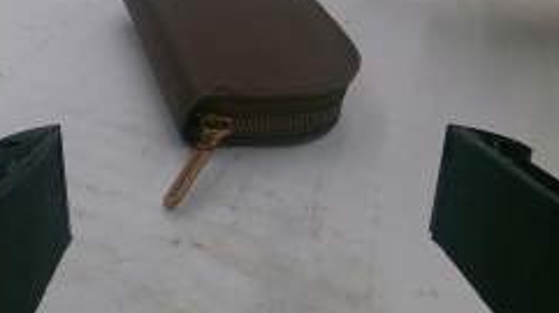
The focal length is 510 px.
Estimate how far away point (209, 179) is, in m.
0.186
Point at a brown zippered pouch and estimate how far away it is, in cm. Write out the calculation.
Pixel: (251, 54)
Edges: (160, 86), (353, 46)
Size in pixels = √((353 − 160)² + (86 − 46)²) = 197 px
True size ≈ 8.2 cm
Distance from the camera = focal length × true size ÷ size in pixels = 510 × 8.2 ÷ 197 = 21.2 cm
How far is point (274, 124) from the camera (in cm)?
19.1
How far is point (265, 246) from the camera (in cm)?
16.9
